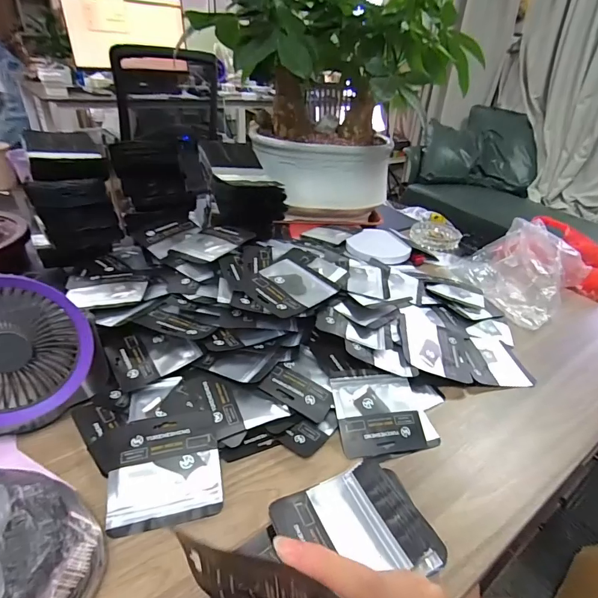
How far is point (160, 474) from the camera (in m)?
0.398
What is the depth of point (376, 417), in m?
0.479
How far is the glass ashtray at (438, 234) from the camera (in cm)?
96.1
